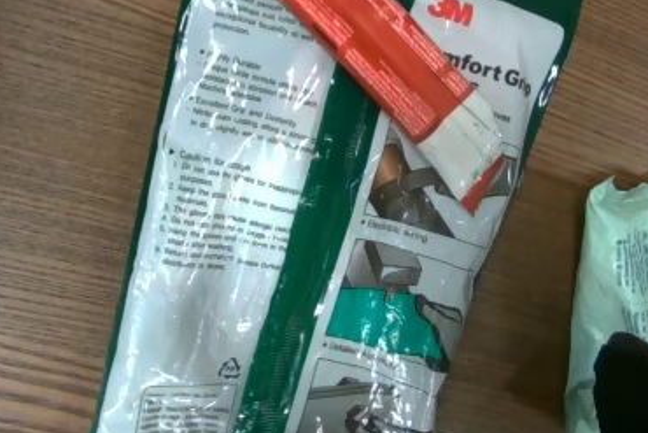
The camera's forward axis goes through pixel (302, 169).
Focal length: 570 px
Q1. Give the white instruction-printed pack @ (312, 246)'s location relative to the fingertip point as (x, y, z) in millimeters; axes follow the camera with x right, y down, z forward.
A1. (5, -7, 104)

